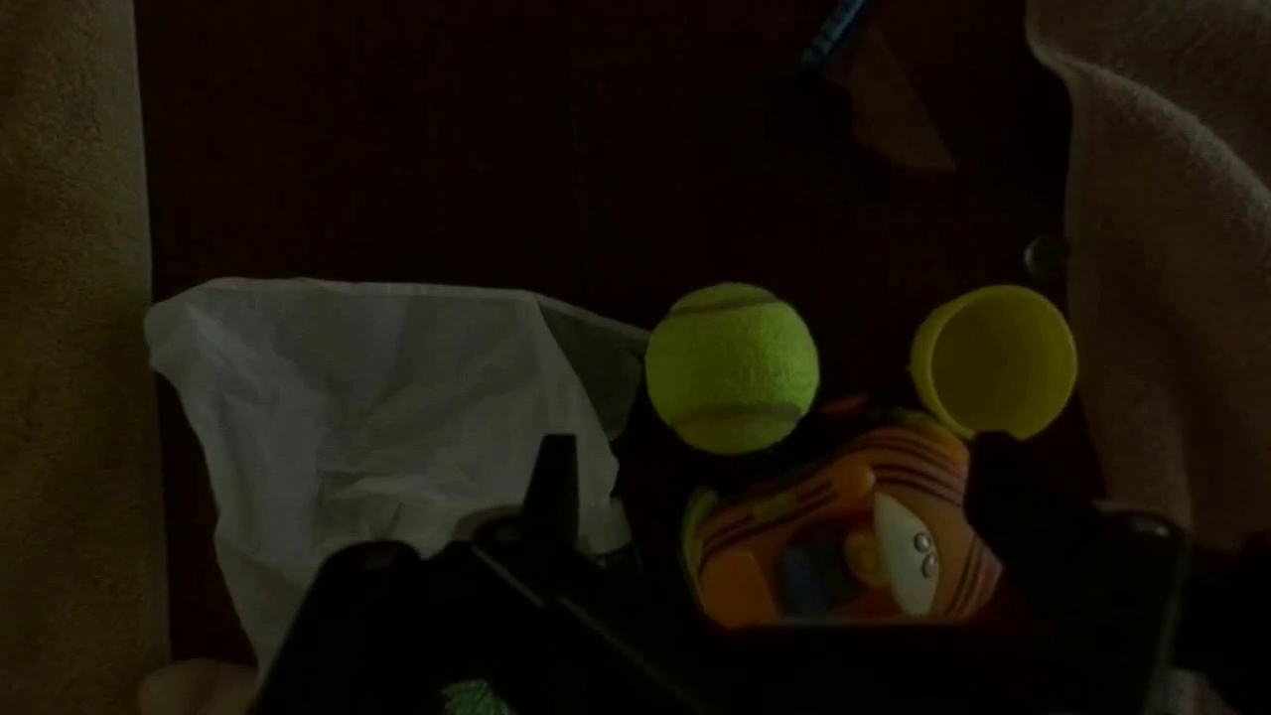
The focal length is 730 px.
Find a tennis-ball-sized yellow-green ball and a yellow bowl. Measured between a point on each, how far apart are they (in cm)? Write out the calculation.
Tennis-ball-sized yellow-green ball: pixel (732, 367), depth ≈ 25.1 cm
Yellow bowl: pixel (997, 362), depth ≈ 28.9 cm
Offset across the image ≈ 11.0 cm
Depth offset = 28.9 − 25.1 = 3.8 cm
Distance = √(offset across the image² + depth offset²) = √(11.0² + 3.8²) = 11.6 cm
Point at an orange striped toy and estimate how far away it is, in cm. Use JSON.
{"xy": [844, 467], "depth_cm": 26.5}
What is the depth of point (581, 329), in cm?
30.1
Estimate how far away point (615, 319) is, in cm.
30.4
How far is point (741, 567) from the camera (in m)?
0.262
